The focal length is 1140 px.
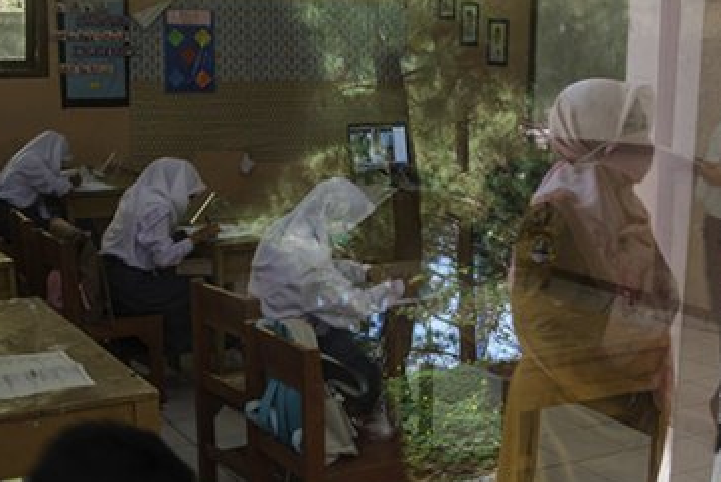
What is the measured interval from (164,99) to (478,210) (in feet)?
9.21

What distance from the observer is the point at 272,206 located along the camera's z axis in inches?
179

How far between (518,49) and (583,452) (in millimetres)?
1065

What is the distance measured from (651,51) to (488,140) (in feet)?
3.59

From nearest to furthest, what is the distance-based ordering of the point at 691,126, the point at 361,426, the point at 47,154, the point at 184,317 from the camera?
the point at 691,126 → the point at 361,426 → the point at 184,317 → the point at 47,154

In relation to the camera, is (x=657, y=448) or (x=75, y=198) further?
(x=75, y=198)

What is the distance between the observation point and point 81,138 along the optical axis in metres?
5.19

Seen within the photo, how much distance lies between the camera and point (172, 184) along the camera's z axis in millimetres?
3761

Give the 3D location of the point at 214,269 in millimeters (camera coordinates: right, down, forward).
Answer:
(-495, 97, 3867)

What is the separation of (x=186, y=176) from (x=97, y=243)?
58cm

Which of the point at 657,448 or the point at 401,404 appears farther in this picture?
the point at 401,404

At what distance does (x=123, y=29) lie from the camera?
5152mm

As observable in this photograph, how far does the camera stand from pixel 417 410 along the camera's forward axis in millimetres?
2620

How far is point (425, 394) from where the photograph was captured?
8.83 feet

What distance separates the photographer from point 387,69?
433 centimetres

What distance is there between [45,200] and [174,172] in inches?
41.8

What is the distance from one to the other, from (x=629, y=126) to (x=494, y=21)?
1.25 meters

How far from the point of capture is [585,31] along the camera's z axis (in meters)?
2.09

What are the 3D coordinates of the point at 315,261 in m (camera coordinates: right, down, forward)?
(-0.11, 0.05, 2.87)

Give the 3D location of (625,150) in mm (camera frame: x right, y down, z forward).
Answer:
(397, -135, 1712)

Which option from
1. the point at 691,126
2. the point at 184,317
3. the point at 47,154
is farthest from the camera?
the point at 47,154

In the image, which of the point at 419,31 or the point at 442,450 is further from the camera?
the point at 419,31

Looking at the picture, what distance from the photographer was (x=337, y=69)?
4929mm
